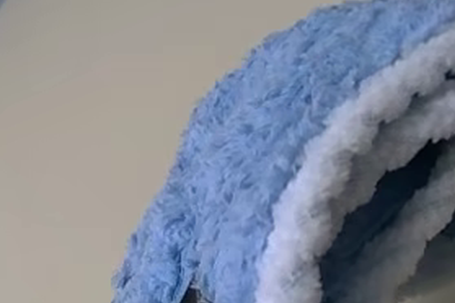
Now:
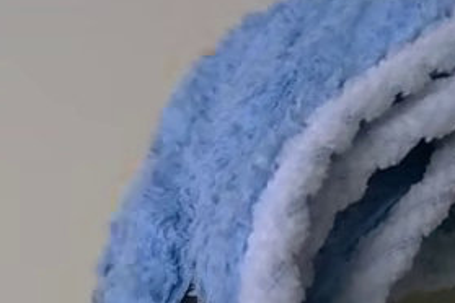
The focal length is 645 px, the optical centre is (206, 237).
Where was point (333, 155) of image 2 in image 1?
moved
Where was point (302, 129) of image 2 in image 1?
moved
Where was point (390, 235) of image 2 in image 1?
moved
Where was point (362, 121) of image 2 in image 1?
moved
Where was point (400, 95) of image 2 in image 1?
moved
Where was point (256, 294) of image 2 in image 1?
moved
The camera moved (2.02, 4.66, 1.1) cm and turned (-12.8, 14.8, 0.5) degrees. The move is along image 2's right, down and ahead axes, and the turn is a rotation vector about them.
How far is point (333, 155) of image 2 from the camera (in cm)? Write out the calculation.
Match in image 1: it moved, so can't triangulate
Depth by eye: about 7.9 cm
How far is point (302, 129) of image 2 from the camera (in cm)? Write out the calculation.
Match in image 1: it moved, so can't triangulate
Depth by eye: about 7.7 cm
